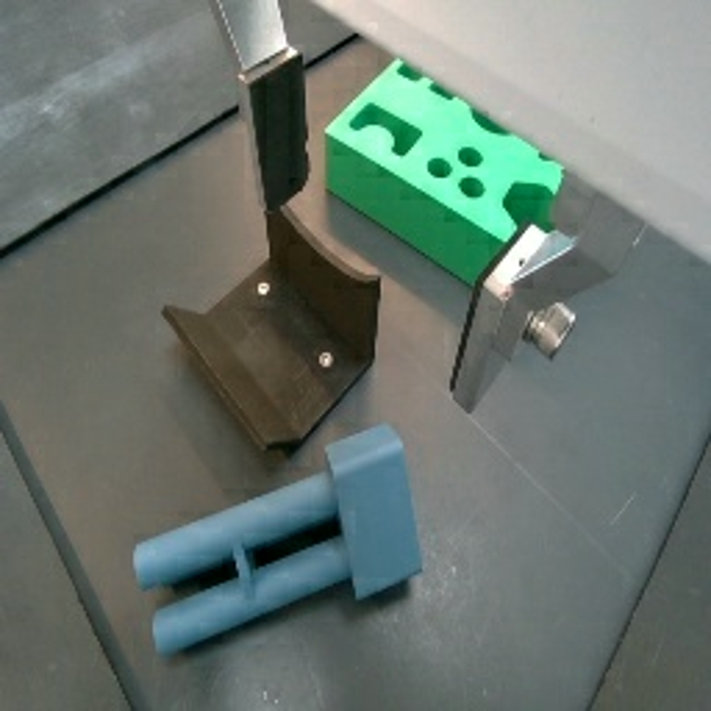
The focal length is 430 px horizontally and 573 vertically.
Tell me whether point column 573, row 520 is closer to the camera than point column 687, row 679.
A: No B: Yes
A: No
does the bench floor at column 598, row 529 exceed 10 cm in distance from the camera
A: Yes B: No
A: Yes
From the camera, how far is point column 573, row 409?
A: 53 cm B: 33 cm
B: 33 cm
Give me the depth of point column 304, row 131.
A: 12 cm B: 16 cm
B: 16 cm
camera to point column 359, row 640 distance pls
A: 15 cm B: 26 cm
B: 26 cm
In the actual world, point column 687, row 679 is how far from the bench floor at column 598, row 529?
A: 8 cm B: 4 cm
A: 8 cm
